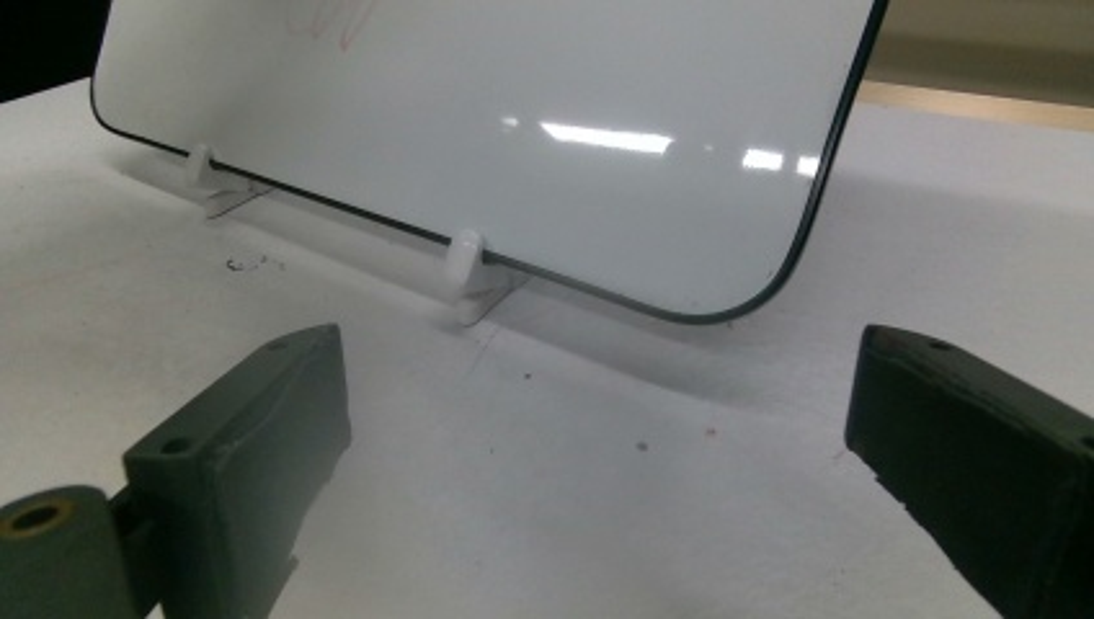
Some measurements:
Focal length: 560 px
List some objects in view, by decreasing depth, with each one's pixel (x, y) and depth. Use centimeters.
1. white plastic stand: [230, 192], 28.8 cm
2. white plastic stand: [473, 287], 20.4 cm
3. white whiteboard: [666, 158], 17.5 cm

